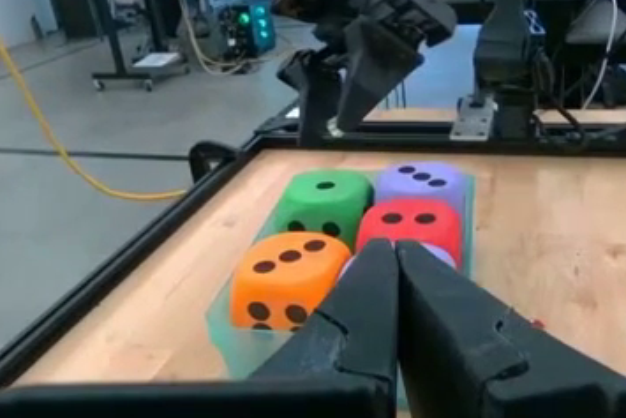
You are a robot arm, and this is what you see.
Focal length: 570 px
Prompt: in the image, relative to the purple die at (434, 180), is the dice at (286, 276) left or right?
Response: left

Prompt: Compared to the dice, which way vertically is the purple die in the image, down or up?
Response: up

